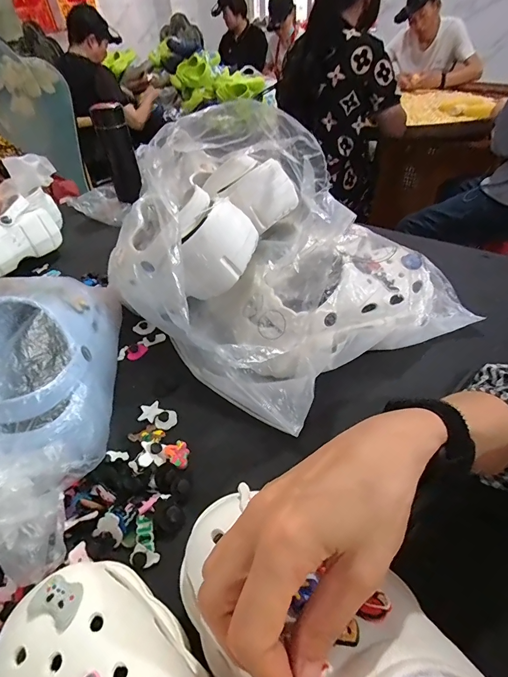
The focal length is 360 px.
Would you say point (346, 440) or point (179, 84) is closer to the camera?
point (346, 440)

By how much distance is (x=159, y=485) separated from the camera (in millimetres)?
326

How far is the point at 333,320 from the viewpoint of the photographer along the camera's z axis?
386 mm

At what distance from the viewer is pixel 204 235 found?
34.4cm

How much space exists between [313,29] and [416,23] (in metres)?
1.184

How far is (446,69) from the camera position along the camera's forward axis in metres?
2.206

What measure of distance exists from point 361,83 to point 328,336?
1.148 m

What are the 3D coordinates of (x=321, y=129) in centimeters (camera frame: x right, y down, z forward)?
(23.6, -73.2, 126.2)

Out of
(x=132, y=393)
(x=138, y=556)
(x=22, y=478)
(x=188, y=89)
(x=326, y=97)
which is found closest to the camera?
(x=22, y=478)

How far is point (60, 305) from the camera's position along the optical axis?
367 millimetres

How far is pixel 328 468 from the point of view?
0.180m

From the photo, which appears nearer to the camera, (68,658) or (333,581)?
(333,581)

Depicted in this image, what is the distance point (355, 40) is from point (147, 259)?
1.180m

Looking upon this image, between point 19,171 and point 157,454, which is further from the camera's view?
point 19,171

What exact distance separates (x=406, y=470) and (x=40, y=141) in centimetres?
146.4

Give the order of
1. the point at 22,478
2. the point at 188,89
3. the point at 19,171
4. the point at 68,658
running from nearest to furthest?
the point at 68,658 < the point at 22,478 < the point at 19,171 < the point at 188,89

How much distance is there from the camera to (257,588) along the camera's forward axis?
0.155 metres

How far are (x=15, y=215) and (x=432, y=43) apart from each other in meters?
2.353

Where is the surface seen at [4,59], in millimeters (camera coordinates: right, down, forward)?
(-721, -807, 1045)

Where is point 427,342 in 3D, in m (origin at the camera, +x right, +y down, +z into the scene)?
(0.219, 0.005, 0.456)

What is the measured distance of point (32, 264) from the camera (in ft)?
2.061

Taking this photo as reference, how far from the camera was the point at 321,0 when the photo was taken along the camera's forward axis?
1.135 m

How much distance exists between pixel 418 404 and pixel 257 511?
12.4 cm
